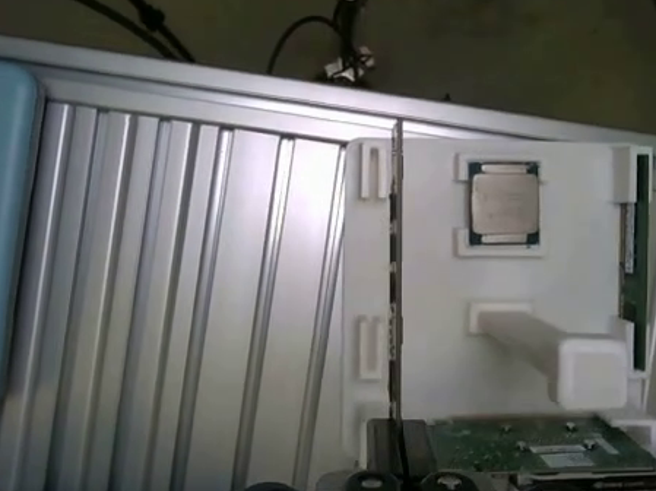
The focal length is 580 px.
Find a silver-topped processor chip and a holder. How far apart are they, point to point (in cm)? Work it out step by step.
Silver-topped processor chip: at (504, 202), depth ~ 35.9 cm
Holder: at (548, 301), depth ~ 37.2 cm
Gap across the image ~ 7.1 cm
Depth gap = 37.2 - 35.9 = 1.3 cm
Distance = sqrt(gap across the image**2 + depth gap**2) = sqrt(7.1**2 + 1.3**2) = 7.2 cm
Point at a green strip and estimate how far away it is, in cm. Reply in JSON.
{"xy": [639, 230], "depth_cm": 35.5}
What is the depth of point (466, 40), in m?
1.233
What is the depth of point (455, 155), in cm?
37.0
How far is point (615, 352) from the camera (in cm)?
23.0
